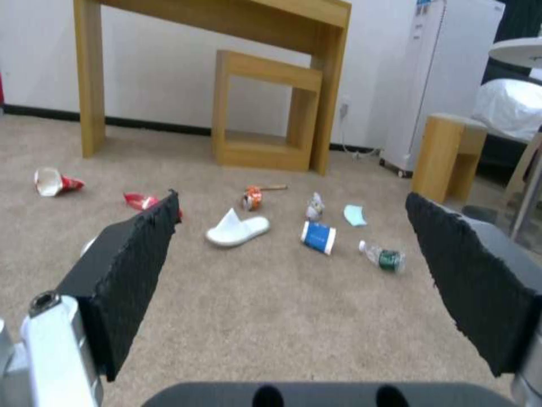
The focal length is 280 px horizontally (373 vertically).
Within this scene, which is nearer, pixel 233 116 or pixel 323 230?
pixel 323 230

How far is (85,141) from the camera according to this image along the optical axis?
1.320 meters

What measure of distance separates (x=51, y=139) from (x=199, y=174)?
0.833 metres

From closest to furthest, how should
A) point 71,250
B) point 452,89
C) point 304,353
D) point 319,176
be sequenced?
point 304,353 < point 71,250 < point 319,176 < point 452,89

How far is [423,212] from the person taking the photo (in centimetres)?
10.7

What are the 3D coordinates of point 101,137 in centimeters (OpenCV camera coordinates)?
(-98.8, -28.3, 156.2)

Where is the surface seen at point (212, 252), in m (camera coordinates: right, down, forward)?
(-0.190, 0.122, 0.872)

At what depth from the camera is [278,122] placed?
2243 millimetres

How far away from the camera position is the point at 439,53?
6.146ft

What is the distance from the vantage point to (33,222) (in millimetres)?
837

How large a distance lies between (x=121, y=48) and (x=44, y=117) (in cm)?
59.0

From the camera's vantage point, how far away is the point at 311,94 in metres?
1.681

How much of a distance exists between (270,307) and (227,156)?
0.978m

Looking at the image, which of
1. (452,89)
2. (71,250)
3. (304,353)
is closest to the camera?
(304,353)

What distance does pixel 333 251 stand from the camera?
1.019m

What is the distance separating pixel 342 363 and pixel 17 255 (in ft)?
2.829

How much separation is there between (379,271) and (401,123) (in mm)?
1456

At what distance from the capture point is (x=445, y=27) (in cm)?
182.9

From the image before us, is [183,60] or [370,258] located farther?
[183,60]

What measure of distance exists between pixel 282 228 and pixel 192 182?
50.0cm

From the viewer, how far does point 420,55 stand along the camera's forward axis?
76.83 inches

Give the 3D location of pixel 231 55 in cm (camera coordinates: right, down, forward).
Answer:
(-21.3, -59.3, 144.7)
